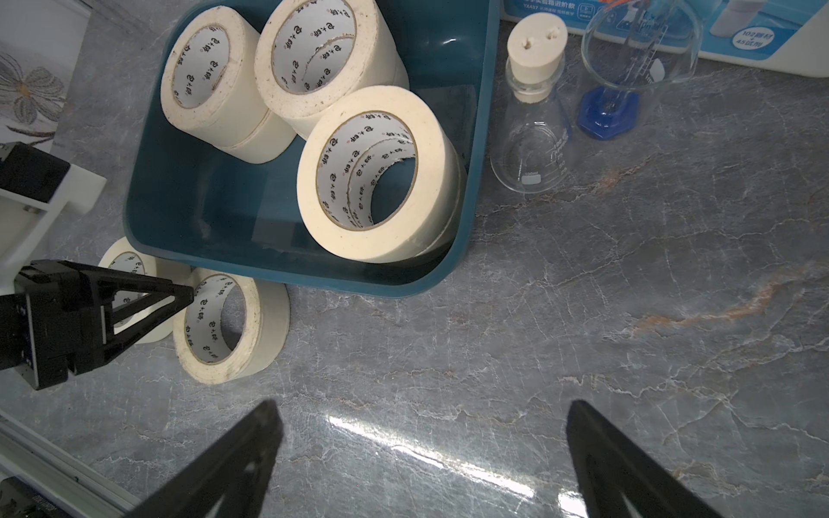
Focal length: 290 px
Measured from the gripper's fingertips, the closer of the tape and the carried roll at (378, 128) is the carried roll.
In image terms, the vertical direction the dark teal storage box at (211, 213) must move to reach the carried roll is up.
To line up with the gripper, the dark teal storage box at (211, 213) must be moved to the right in this image.
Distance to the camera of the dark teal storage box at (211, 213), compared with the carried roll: farther.
